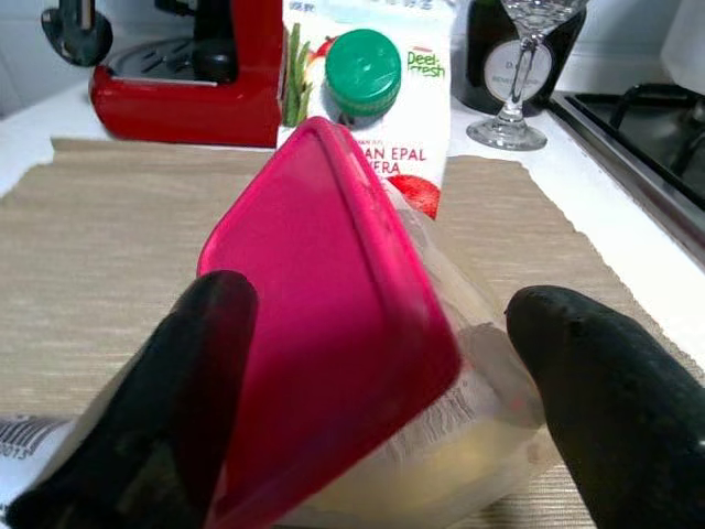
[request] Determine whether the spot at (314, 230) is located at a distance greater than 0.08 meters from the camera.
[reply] yes
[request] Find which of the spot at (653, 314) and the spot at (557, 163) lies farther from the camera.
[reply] spot at (557, 163)
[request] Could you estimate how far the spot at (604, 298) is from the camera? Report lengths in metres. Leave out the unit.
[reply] 0.206
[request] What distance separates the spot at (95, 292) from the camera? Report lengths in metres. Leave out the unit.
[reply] 0.190
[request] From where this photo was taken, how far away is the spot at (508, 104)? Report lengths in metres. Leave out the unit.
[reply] 0.387
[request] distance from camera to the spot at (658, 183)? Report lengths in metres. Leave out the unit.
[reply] 0.291
